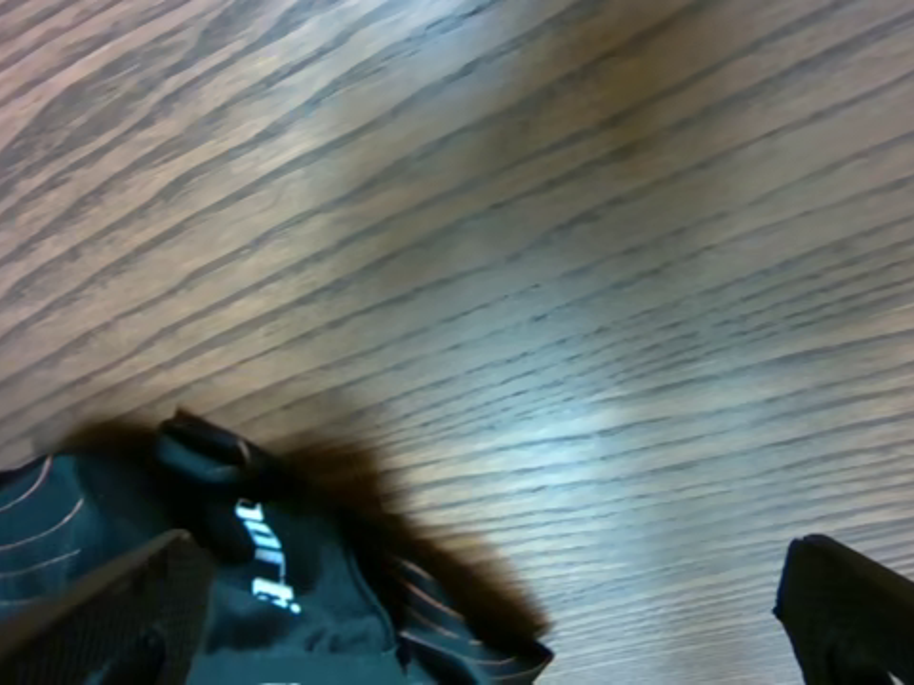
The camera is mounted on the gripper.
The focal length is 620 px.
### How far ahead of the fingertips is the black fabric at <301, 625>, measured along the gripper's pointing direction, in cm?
5.8 cm from the fingertips.

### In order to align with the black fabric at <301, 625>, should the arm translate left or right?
Left, that's it.

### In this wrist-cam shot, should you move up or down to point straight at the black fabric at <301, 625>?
It has to go down to point at the black fabric at <301, 625>.

